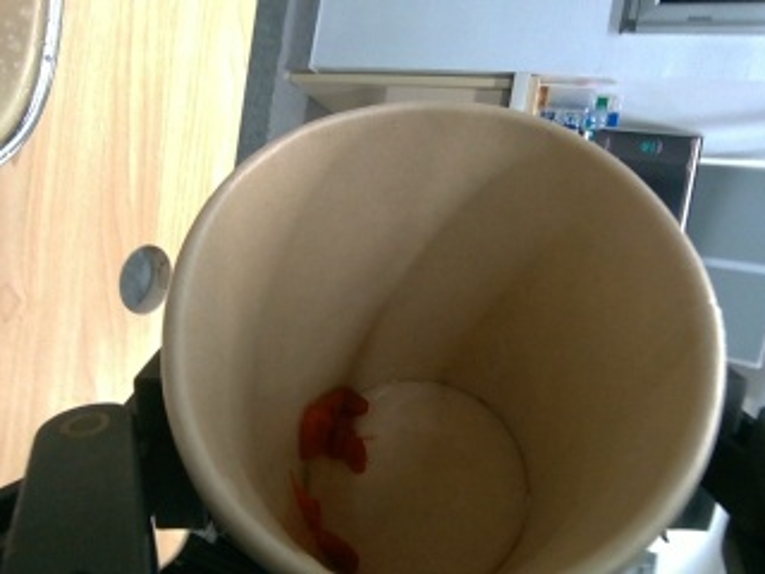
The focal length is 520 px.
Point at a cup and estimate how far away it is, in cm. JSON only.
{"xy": [534, 297], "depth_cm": 11.5}
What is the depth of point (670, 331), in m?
0.08
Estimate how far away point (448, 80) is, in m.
1.40
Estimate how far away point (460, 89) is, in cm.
139.1
